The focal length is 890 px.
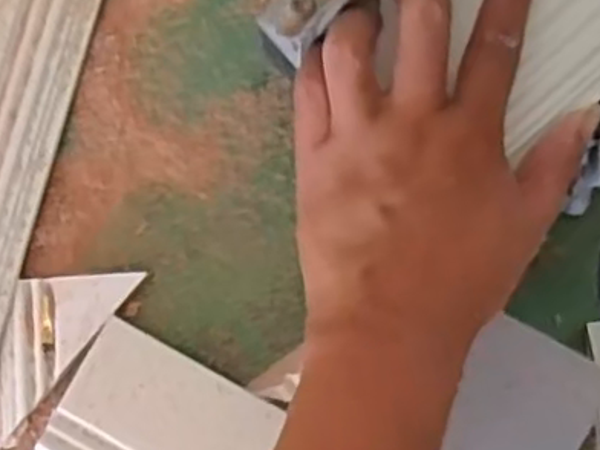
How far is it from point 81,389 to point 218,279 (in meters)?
0.096

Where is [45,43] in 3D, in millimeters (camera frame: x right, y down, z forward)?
(-139, -98, 485)

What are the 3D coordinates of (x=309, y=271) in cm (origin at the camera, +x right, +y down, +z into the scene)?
(0.4, 2.0, 38.3)

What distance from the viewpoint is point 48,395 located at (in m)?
0.476

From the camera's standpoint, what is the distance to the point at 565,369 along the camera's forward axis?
1.512 feet

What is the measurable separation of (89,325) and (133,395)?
48mm

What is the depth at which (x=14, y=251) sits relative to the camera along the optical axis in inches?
18.75

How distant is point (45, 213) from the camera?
1.595 feet

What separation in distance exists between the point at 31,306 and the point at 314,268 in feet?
0.606

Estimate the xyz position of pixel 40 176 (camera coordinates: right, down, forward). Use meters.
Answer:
(-0.143, -0.027, 0.483)

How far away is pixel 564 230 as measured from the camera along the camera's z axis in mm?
482

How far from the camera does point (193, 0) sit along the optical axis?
0.500 meters

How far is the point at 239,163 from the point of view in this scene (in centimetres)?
49.3

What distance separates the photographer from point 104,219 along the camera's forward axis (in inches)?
19.31

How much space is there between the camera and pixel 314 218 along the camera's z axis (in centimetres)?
38.1

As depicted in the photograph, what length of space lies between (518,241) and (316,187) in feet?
0.277

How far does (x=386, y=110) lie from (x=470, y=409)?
172 mm

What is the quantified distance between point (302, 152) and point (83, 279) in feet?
0.535
